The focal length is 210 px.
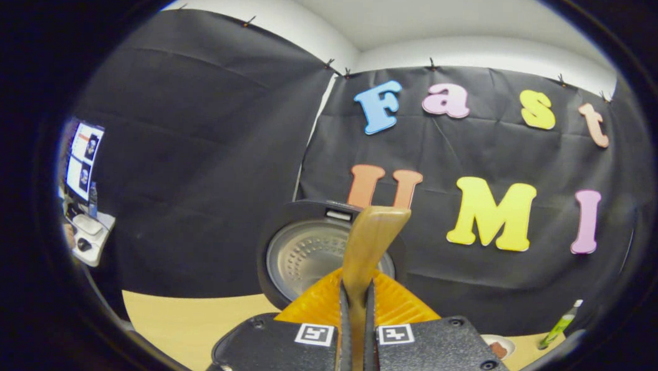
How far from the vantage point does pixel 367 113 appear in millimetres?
960

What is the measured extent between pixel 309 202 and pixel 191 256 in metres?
0.795

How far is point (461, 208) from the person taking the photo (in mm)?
641

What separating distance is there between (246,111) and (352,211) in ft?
2.736

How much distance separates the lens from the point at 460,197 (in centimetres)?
65.5

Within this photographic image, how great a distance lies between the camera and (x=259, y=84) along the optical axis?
2.718ft

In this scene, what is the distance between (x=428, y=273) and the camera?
24.10 inches

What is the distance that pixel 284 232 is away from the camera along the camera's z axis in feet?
0.827

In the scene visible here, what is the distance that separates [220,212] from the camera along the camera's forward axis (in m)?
0.766

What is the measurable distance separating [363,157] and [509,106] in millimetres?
803

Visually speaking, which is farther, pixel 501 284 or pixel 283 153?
pixel 283 153

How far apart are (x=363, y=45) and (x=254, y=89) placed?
1836mm

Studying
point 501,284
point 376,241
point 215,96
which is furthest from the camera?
point 215,96

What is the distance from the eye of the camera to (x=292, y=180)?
38.78 inches

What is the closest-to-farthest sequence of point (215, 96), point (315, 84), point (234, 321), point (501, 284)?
point (234, 321), point (501, 284), point (215, 96), point (315, 84)

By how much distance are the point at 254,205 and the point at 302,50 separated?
1033mm

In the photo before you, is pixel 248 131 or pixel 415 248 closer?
pixel 415 248

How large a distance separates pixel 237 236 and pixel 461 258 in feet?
3.062

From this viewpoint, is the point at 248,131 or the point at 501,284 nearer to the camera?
the point at 501,284

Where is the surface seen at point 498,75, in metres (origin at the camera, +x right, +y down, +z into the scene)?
(0.862, -0.694, 0.600)

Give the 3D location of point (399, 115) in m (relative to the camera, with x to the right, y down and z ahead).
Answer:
(0.330, -0.386, 0.872)

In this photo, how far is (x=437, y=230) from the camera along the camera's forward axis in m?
0.660

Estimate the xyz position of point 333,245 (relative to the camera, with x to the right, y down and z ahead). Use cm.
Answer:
(0.5, 8.6, 24.4)
